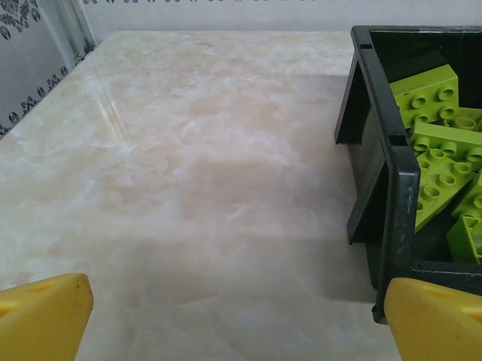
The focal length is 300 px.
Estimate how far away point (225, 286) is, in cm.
16.6
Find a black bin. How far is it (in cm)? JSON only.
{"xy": [390, 53], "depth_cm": 20.6}
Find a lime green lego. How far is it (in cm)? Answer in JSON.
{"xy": [425, 95], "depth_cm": 20.3}
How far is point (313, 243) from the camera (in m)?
0.181
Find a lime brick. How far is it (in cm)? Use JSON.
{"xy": [464, 236], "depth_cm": 15.5}
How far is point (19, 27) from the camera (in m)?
0.360
